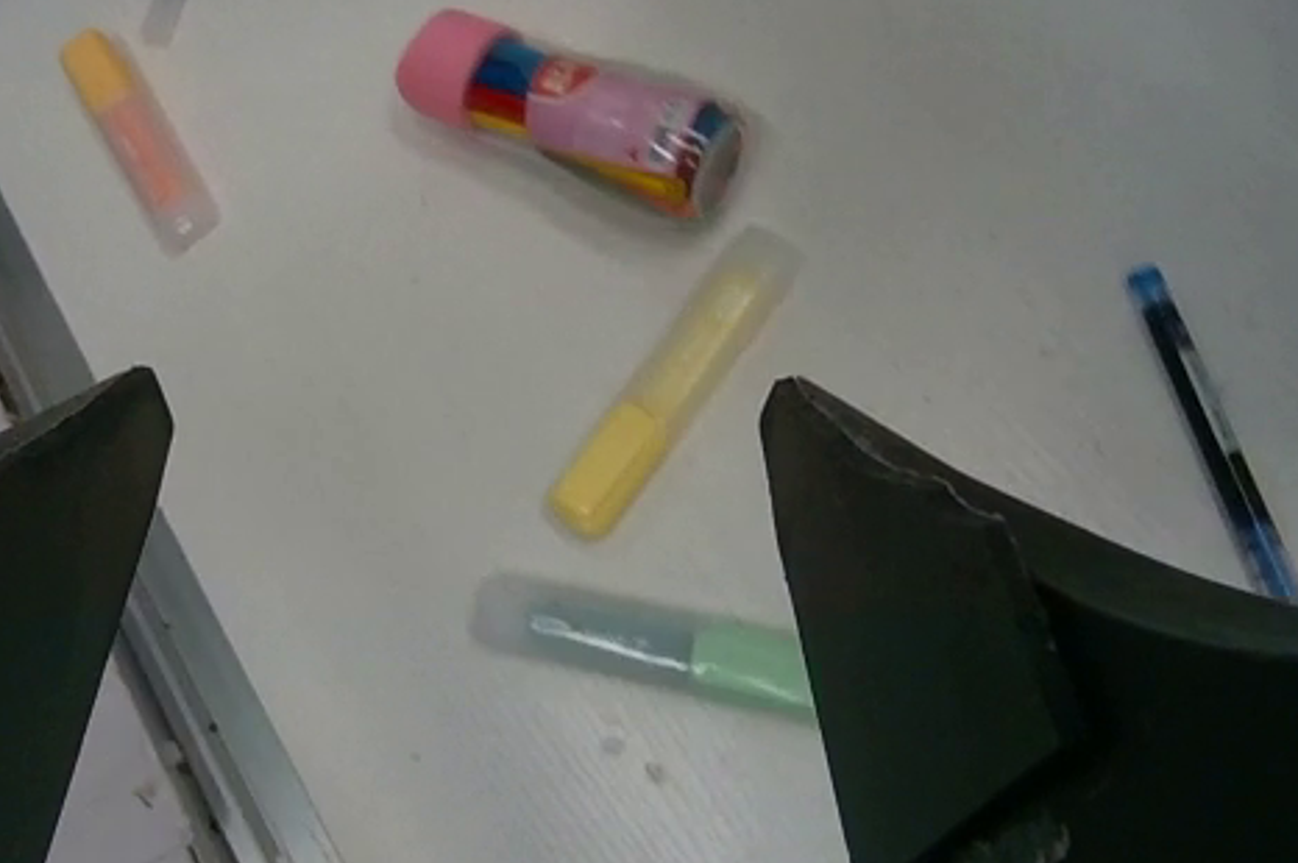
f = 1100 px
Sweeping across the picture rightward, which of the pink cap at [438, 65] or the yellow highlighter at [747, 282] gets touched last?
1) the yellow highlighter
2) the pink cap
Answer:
1)
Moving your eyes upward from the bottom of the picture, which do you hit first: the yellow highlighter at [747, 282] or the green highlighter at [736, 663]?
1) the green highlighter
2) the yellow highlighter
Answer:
1)
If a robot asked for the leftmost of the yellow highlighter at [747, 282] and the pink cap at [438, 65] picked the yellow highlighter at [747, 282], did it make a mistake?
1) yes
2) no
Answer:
1)
